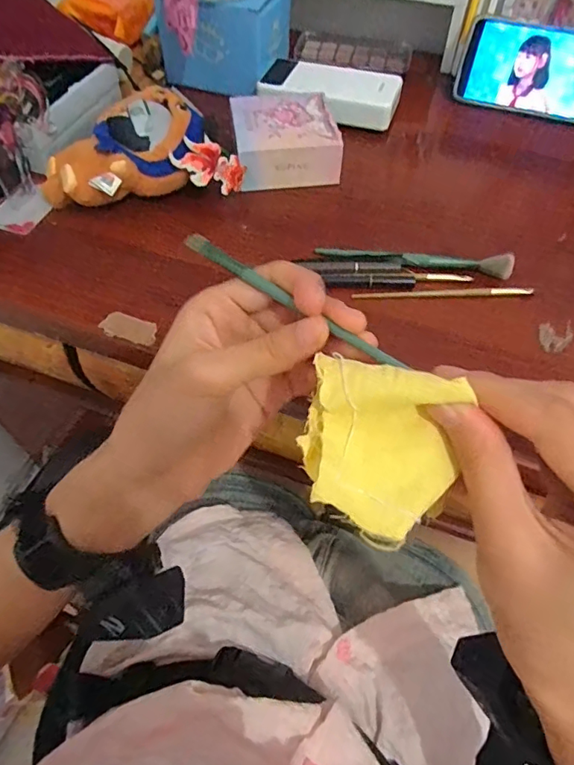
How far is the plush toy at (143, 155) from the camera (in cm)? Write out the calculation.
Edges: (41, 187), (245, 169)
Real size across the view ≈ 17.6 cm
Size in the image = sqrt((245 - 41)^2 + (187 - 169)^2) = 205 px
Focal length ≈ 500 px
Distance from the camera = focal length * real size / size in the image = 500 * 17.6 / 205 = 42.9 cm
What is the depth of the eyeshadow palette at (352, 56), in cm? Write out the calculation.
Edges: (294, 44), (411, 62)
Real size across the view ≈ 14.4 cm
Size in the image = sqrt((411 - 294)^2 + (62 - 44)^2) = 118 px
Distance from the camera = focal length * real size / size in the image = 500 * 14.4 / 118 = 61.0 cm
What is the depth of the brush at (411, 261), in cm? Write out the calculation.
Edges: (317, 256), (515, 262)
Real size across the view ≈ 16.1 cm
Size in the image = sqrt((515 - 317)^2 + (262 - 256)^2) = 198 px
Distance from the camera = focal length * real size / size in the image = 500 * 16.1 / 198 = 40.7 cm
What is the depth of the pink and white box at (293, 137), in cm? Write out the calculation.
Edges: (235, 141), (343, 141)
Real size across the view ≈ 10.2 cm
Size in the image = 343 - 235 = 108 px
Distance from the camera = focal length * real size / size in the image = 500 * 10.2 / 108 = 47.2 cm
